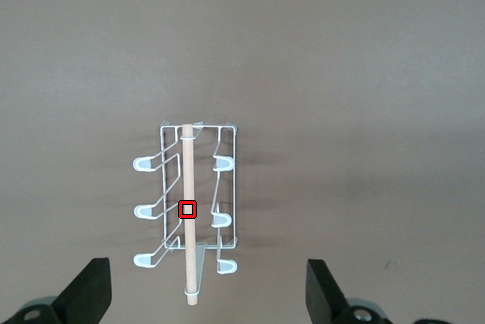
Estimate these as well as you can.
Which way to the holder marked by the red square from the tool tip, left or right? left
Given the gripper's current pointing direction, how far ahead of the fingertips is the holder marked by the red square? 26.9 centimetres
